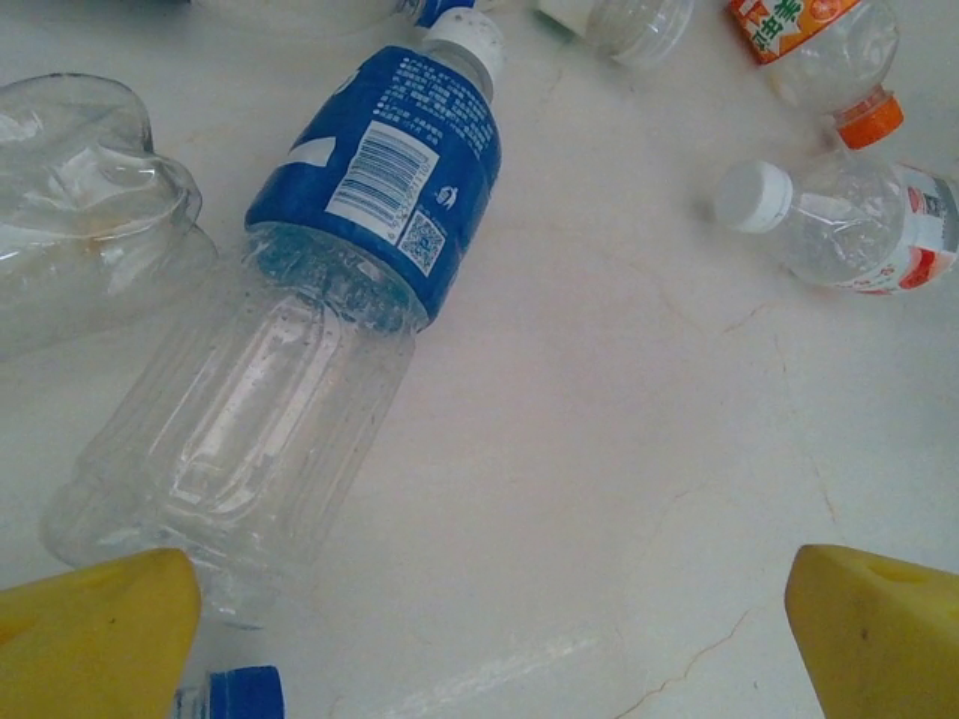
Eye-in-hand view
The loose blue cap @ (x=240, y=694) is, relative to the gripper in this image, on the left.
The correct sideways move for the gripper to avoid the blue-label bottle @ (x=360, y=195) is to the right.
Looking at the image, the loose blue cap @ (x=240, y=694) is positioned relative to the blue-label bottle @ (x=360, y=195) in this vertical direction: down.
